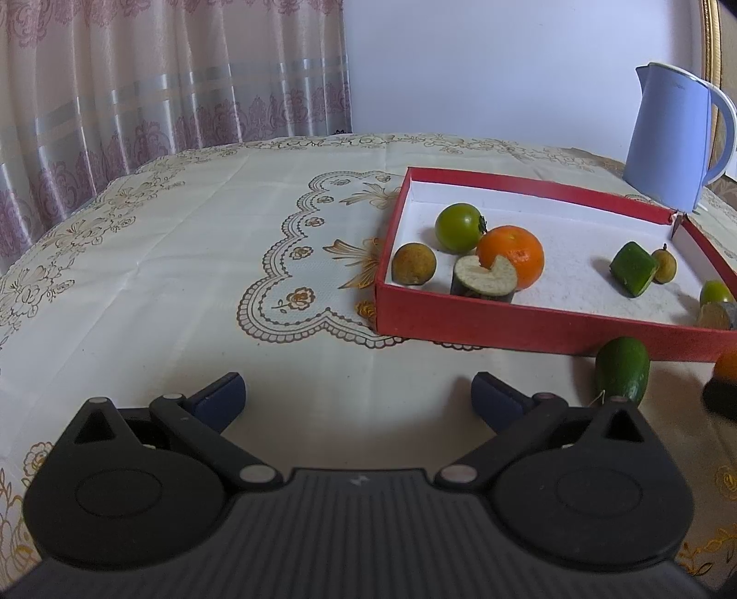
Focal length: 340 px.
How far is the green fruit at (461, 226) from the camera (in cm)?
24.0
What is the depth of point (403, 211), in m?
0.268
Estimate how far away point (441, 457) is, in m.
0.127
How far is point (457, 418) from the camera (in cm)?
14.1
